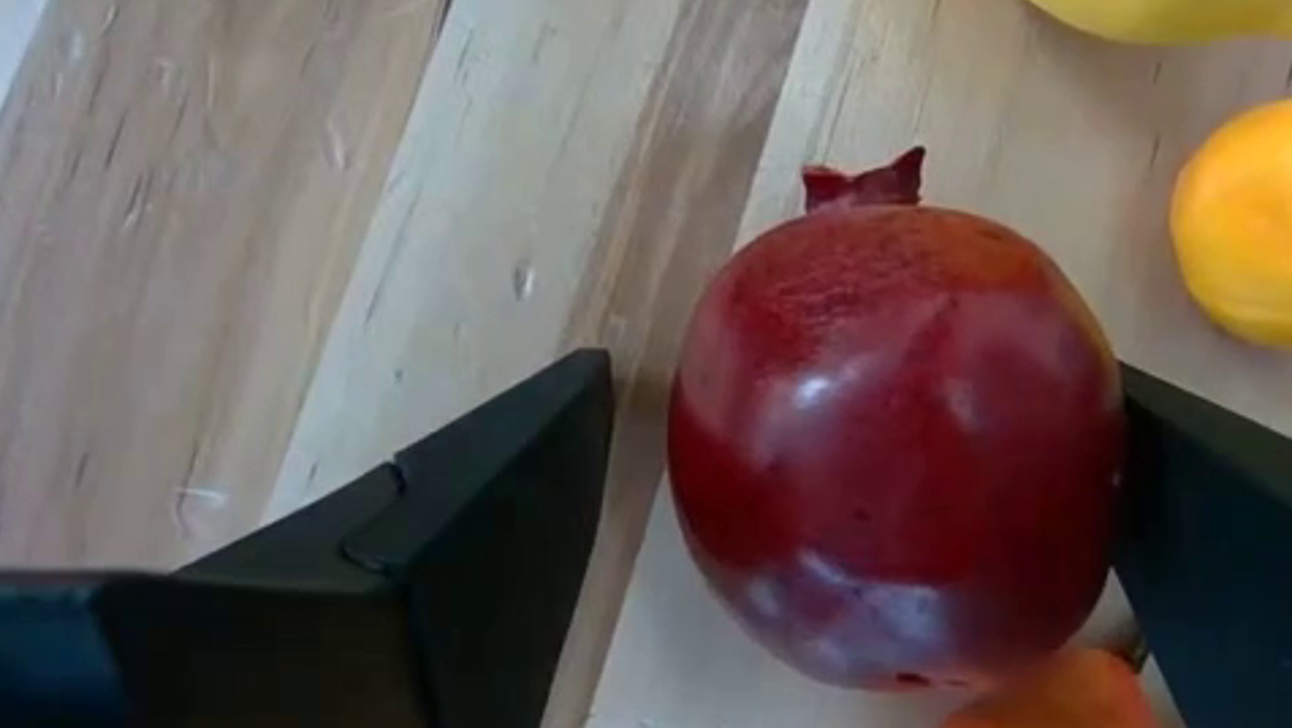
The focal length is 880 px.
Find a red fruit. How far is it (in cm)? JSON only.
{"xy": [897, 408], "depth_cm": 7.4}
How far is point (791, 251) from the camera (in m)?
0.084
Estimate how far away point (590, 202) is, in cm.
11.2
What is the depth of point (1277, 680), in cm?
6.9
